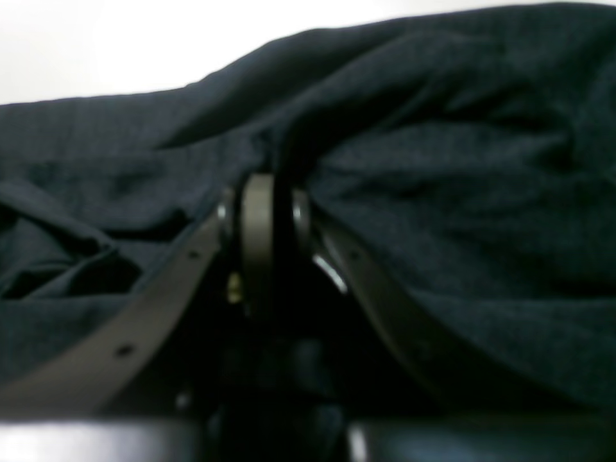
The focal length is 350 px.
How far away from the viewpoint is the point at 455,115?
0.129m

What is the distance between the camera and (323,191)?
0.131 m

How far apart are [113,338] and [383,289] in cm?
5.2

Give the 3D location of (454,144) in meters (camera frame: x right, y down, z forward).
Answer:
(0.050, -0.030, 0.127)

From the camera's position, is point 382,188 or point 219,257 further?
point 382,188

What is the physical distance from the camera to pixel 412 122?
131 mm

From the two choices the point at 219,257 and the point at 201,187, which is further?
the point at 201,187

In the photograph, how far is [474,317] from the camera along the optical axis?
0.369 ft

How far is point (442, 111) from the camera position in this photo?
0.423 feet

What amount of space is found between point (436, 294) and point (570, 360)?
3.9cm

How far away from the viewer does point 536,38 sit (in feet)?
0.422

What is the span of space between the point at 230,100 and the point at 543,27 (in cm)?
11.6

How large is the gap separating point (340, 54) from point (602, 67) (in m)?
0.088

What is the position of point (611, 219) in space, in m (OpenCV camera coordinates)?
(0.094, -0.003, 0.117)

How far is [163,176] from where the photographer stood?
147 mm

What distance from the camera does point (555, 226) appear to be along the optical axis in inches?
4.64

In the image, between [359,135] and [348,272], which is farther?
[359,135]

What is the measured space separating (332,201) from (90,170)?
112mm

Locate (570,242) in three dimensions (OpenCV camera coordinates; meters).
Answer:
(0.081, 0.004, 0.116)

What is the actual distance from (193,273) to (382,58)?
10.3cm

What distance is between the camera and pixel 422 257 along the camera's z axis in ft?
0.399
